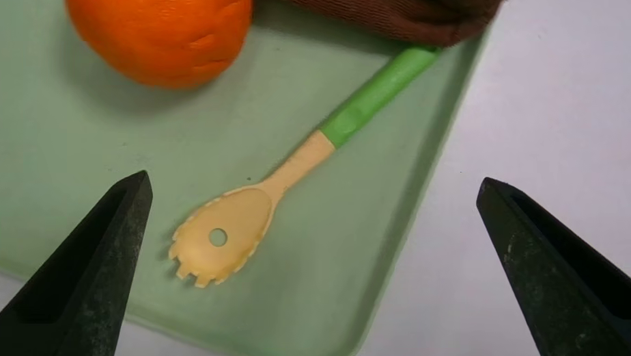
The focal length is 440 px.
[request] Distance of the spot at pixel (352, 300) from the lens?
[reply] 23.8cm
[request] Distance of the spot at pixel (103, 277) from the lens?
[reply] 8.3cm
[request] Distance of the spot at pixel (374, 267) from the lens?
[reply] 23.9cm
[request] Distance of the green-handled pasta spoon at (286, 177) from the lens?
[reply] 22.2cm
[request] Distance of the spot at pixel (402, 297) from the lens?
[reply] 24.3cm
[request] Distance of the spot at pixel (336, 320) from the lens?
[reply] 23.8cm
